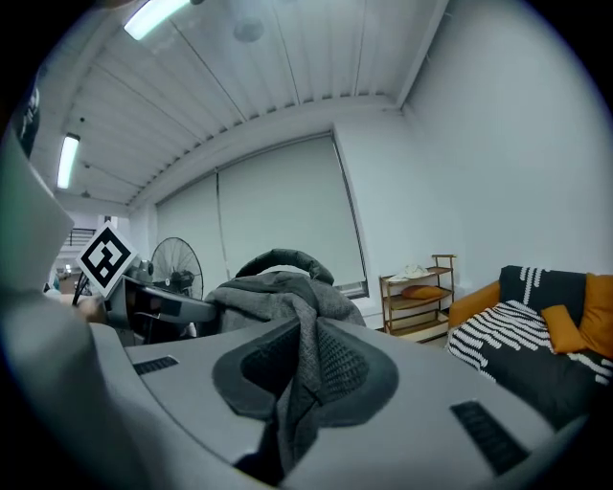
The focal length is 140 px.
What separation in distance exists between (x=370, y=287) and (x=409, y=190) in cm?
133.2

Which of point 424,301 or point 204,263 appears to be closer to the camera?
point 424,301

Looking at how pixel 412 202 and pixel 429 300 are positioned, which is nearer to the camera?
pixel 429 300

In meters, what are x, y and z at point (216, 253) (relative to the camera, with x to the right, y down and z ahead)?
(-1.499, 0.121, 2.208)

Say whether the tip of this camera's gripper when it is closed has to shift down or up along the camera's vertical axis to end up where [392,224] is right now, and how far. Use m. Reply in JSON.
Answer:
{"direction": "up", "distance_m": 0.310}

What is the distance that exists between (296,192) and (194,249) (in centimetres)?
209.5

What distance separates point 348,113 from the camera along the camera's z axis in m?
1.705

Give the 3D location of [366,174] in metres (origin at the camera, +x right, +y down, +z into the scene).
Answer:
(0.746, -0.895, 1.650)

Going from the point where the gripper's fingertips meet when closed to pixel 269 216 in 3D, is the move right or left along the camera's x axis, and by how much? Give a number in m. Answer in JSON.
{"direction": "left", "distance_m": 0.535}

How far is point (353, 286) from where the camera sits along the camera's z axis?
2.060 meters

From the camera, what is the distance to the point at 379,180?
162.5 cm

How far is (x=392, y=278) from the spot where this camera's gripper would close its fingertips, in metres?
1.506

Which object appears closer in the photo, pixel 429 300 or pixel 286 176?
pixel 429 300

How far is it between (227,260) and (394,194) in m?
2.568

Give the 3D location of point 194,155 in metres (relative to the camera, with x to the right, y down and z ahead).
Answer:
(-1.951, -1.579, 1.928)

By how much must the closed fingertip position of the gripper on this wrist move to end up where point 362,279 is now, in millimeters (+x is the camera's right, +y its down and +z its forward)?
(751, 403, 1747)

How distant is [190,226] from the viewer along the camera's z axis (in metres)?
2.327

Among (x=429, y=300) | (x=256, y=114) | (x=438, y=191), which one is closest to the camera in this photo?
(x=429, y=300)

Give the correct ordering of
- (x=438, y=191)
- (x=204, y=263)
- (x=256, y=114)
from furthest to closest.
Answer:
1. (x=204, y=263)
2. (x=256, y=114)
3. (x=438, y=191)

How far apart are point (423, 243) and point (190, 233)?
12.284ft

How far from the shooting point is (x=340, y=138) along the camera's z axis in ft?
5.618

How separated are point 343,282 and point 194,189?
3.129 metres

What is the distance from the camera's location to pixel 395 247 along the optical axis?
157.6cm

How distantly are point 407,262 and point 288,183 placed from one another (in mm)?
1915

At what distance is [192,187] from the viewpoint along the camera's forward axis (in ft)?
7.672

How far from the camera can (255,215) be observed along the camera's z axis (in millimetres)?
2097

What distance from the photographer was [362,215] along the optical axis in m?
1.643
